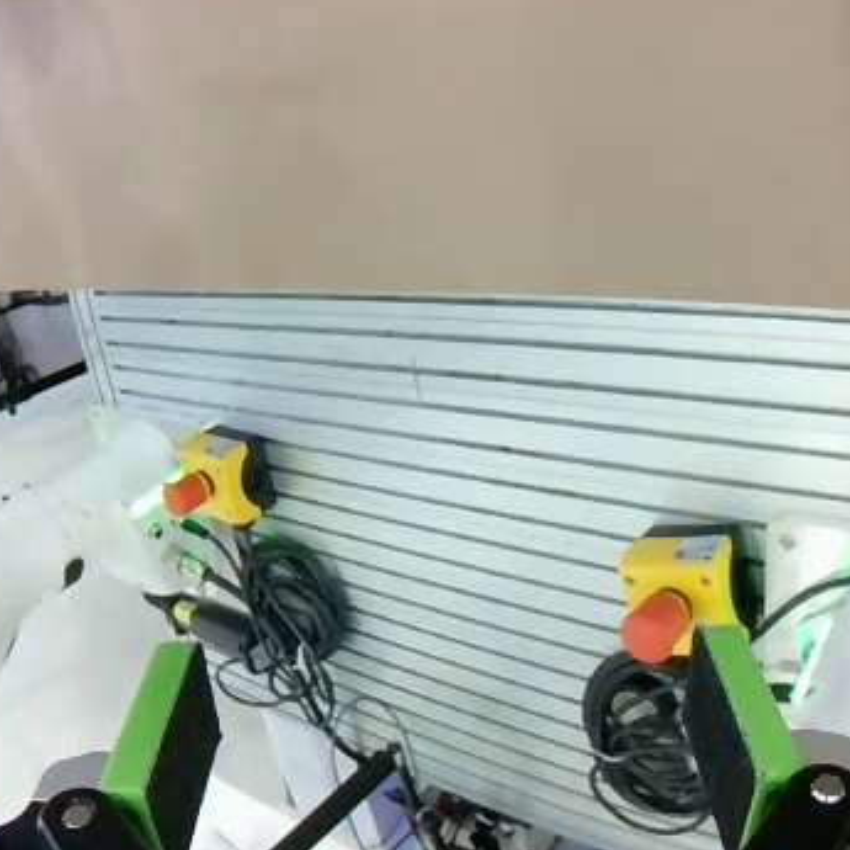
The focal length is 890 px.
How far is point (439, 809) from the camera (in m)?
0.948
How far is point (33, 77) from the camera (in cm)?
66.0
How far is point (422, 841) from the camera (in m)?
0.889
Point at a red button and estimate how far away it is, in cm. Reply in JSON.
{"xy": [659, 627], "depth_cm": 55.2}
